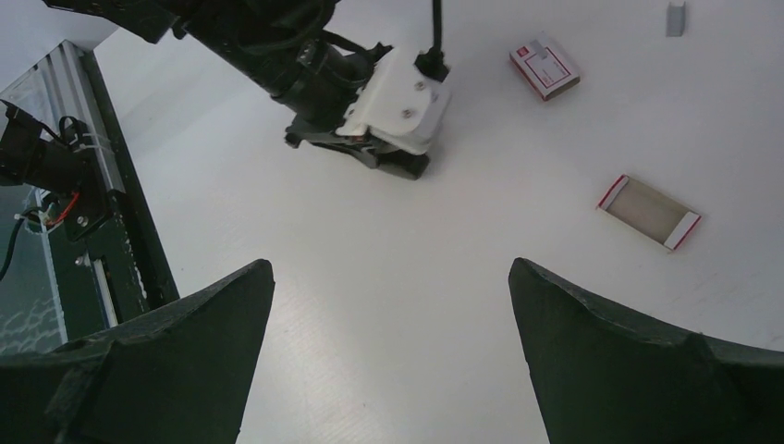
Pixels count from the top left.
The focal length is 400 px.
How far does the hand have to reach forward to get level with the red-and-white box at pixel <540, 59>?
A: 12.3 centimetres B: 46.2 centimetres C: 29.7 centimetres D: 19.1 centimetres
C
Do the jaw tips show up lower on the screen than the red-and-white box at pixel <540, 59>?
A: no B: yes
B
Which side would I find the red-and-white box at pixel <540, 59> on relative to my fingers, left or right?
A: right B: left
A
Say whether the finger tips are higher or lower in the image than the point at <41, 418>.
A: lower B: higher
B
